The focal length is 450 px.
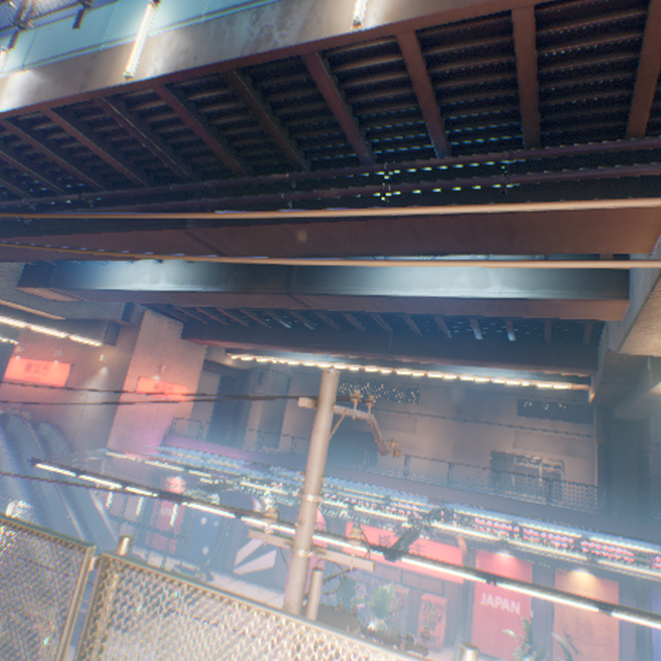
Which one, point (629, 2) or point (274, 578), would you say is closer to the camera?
point (629, 2)

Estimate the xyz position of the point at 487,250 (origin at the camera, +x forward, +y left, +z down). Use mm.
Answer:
(10480, -3769, -1931)

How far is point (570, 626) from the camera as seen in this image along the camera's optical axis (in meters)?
20.4

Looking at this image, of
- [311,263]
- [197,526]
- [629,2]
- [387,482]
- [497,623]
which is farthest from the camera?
[197,526]

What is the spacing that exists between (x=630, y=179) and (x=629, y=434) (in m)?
26.8

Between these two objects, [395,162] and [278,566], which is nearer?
[395,162]

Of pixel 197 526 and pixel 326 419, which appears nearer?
pixel 326 419

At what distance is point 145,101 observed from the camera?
407 inches

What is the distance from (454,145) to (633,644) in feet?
74.2

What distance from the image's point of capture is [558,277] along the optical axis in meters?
13.0

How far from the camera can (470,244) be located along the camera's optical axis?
10.3m

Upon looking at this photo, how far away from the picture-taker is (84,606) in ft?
64.1

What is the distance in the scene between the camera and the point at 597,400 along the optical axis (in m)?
26.2

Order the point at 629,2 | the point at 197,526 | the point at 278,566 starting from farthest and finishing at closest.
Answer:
the point at 197,526 → the point at 278,566 → the point at 629,2

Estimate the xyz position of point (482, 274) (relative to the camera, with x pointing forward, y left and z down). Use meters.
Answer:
(14.07, -4.91, -1.81)

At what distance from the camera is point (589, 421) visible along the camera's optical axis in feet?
132

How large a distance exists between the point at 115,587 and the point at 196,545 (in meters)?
29.7

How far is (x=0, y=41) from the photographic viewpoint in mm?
12372

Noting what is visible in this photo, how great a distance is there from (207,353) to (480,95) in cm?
3262

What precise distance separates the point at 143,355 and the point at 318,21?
28.0m

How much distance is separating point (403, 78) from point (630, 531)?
22243mm

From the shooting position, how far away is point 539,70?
23.3 feet

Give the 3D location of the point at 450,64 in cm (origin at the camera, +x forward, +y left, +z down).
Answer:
(749, -210, -464)
